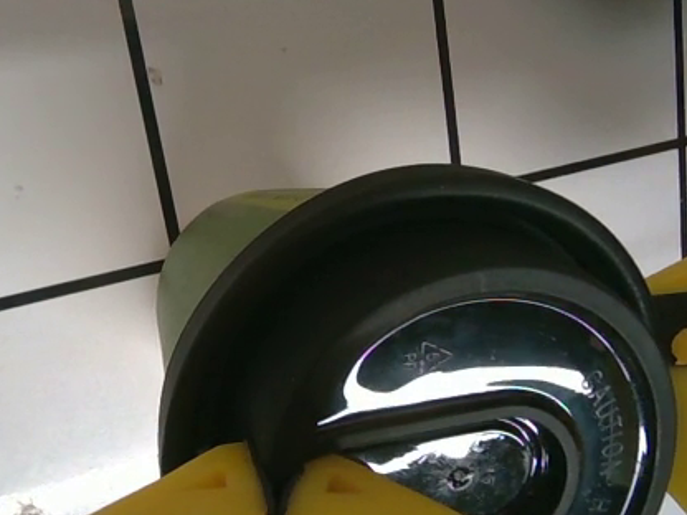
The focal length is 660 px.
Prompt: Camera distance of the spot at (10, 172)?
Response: 17.4 centimeters

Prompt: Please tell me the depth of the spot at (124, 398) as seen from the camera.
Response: 20.0 centimeters

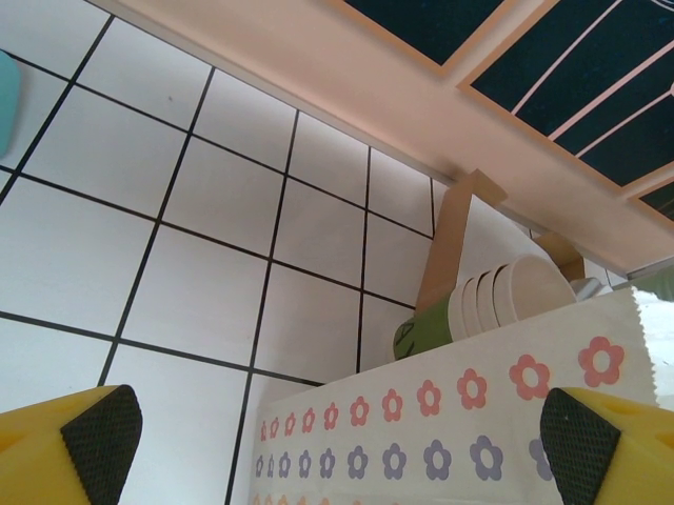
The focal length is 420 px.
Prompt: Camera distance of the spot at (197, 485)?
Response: 27.6 centimeters

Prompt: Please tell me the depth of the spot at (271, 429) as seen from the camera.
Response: 28.2 centimeters

